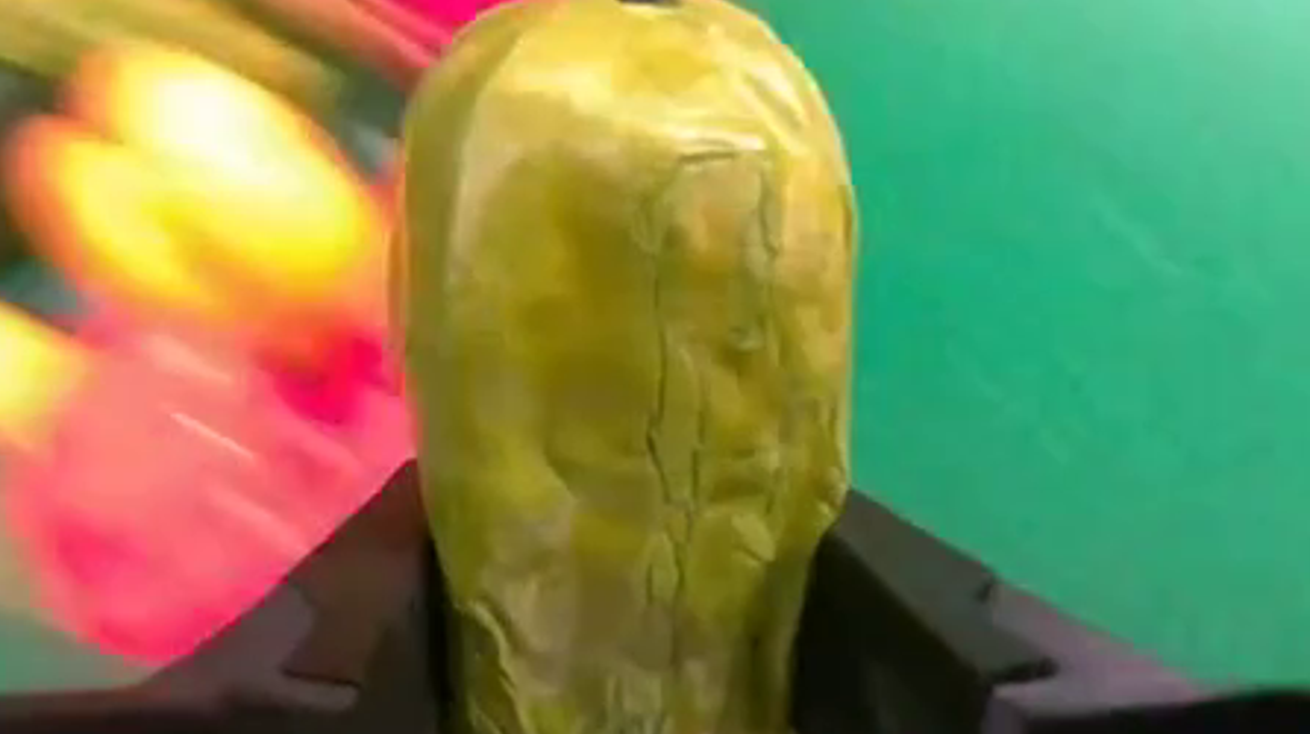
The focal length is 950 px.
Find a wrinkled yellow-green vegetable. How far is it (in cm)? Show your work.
Pixel: (627, 339)
Edge pixels: (421, 418), (847, 418)
Apparent size = 847 − 421 = 426 px
Actual size ≈ 3.6 cm
Distance from the camera = focal length × actual size ÷ apparent size = 950 × 3.6 ÷ 426 = 8.0 cm
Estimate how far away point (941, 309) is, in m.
0.29
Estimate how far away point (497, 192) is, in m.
0.07
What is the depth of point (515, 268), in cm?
7.4
